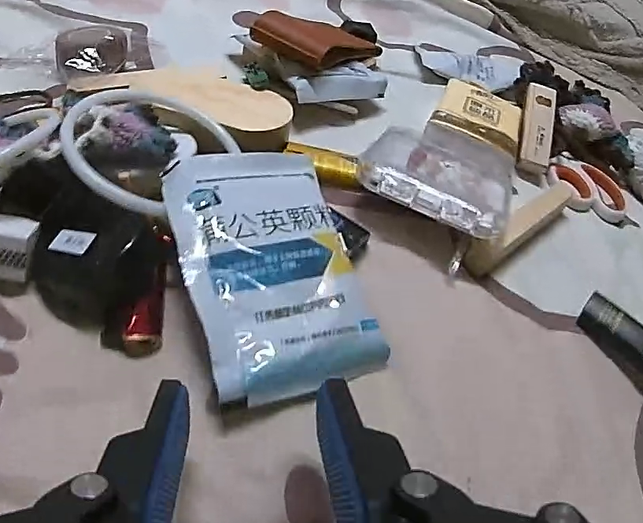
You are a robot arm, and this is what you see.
Estimate, in the real 3D scene, the distance from the surface at x=197, y=496 to the surface at x=556, y=451.
A: 13.3 cm
B: 25.2 cm
C: 47.9 cm
D: 7.0 cm
Answer:
A
Work out whether the surface at x=403, y=482 or the surface at x=590, y=415 is the more distant one.
A: the surface at x=590, y=415
B: the surface at x=403, y=482
Answer:
A
Give me the direct distance from the surface at x=590, y=415 to the surface at x=403, y=482.
A: 14.4 cm
B: 7.1 cm
Answer:
A
Check whether the distance from the camera to the surface at x=152, y=457 is below 4 cm.
A: Yes
B: No
Answer:
B
